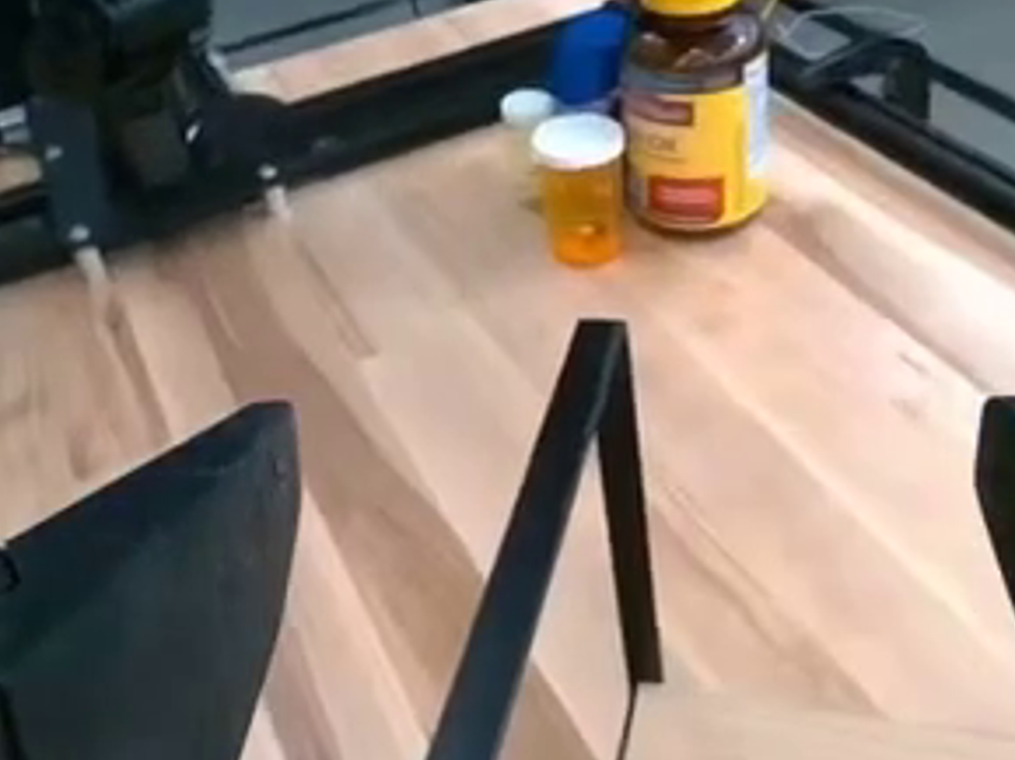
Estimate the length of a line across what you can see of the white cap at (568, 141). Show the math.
Physical size ~ 4.5 cm
Opposite edges: (533, 141), (624, 141)
Size in pixels = 624 - 533 = 91 px
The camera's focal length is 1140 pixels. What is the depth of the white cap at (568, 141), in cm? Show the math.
Depth = focal length * physical size / size in pixels = 1140 * 4.5 / 91 = 56.4 cm
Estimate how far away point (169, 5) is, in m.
0.583
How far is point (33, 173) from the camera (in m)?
0.694
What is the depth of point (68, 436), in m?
0.510
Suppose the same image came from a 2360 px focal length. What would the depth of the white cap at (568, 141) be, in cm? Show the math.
Depth = focal length * physical size / size in pixels = 2360 * 4.5 / 91 = 116.7 cm
